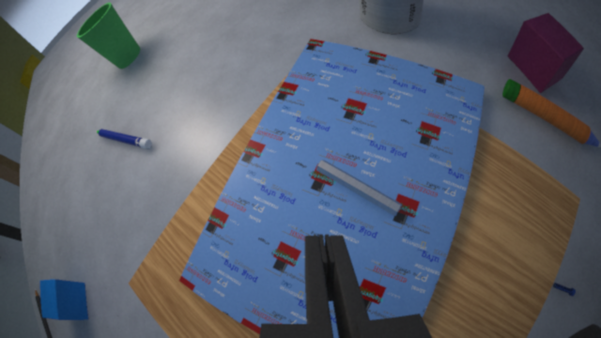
- Am I right that the marker at (550,112) is closer to the camera than the bolt at (564,289), or not?
- No
- What's the distance from my viewpoint to the block at (63,300)?
- In camera coordinates, the block at (63,300) has a depth of 17.8cm.
- Who is nearer to the camera, the pen at (125,138) or the cube at (544,50)?
- Comparing how far the pen at (125,138) and the cube at (544,50) are from the camera, the nearer is the cube.
- How far away does the book at (370,140) sit from the point where this was shot?
- The camera depth at the book at (370,140) is 19.6cm.
- In this photo, does the spot at pixel (508,147) lie less than 30cm from the point the shot was taken from?
- Yes
- From this vantage point, how far off is the pencil at (44,320)?
- The depth of the pencil at (44,320) is 20.4cm.
